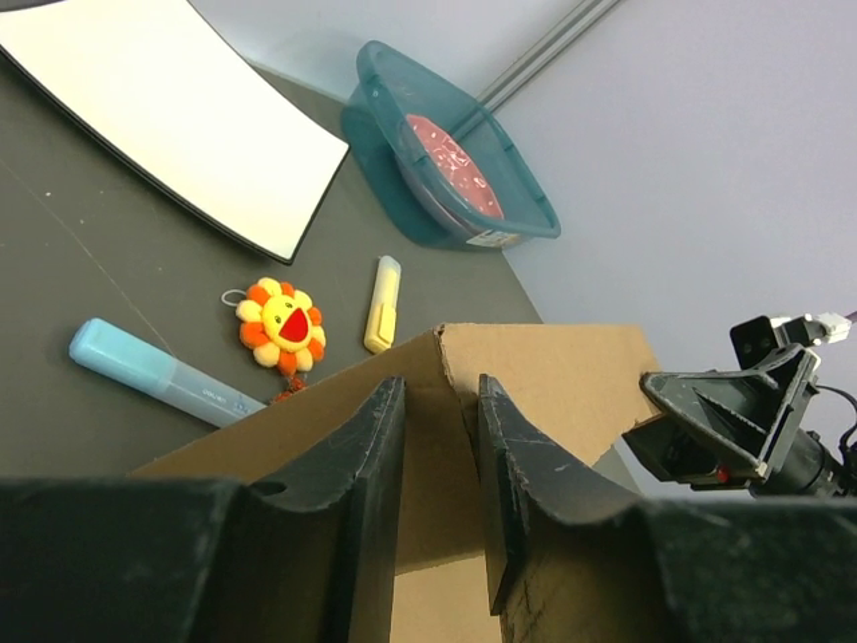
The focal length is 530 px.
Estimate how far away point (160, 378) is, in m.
0.259
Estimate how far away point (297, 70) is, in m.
0.582
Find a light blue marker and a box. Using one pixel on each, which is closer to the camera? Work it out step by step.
Light blue marker: at (102, 347), depth ~ 24.3 cm
Box: at (572, 375), depth ~ 22.1 cm
Depths: 22.1 < 24.3
Answer: box
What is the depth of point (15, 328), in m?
0.234
